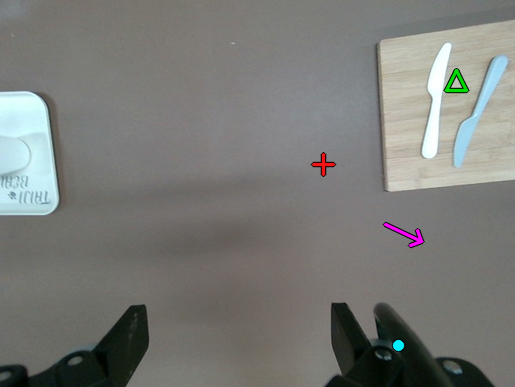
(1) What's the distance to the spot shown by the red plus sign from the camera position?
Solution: 0.526 m.
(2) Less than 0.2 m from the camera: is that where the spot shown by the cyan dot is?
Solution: Yep.
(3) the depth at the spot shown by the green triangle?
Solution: 0.475 m.
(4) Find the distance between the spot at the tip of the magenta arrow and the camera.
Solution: 0.532 m.
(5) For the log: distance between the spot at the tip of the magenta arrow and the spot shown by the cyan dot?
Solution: 0.482 m.
